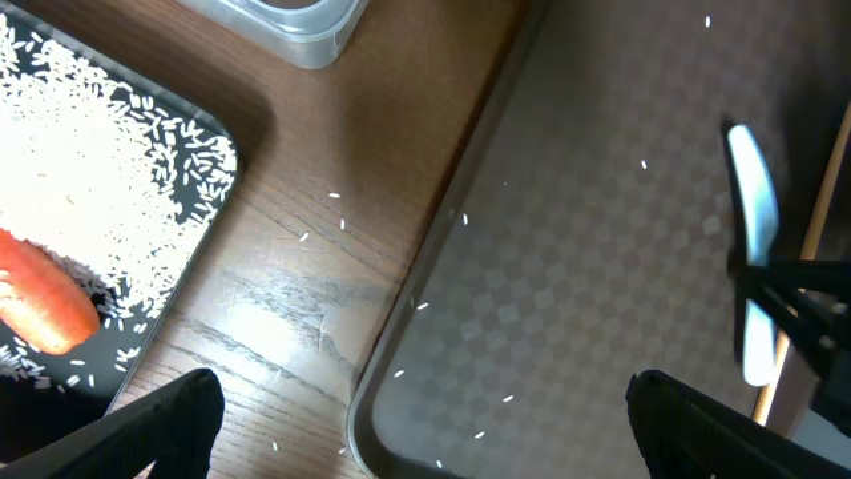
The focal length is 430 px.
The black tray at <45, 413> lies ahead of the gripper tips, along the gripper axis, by 0.092 meters.
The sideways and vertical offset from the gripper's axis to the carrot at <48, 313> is 0.182 meters left and 0.050 meters down.
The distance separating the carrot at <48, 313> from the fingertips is 0.213 meters.
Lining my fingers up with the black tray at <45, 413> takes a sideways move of 0.203 meters left.
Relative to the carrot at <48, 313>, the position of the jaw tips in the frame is lower.
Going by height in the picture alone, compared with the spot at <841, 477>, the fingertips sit higher.
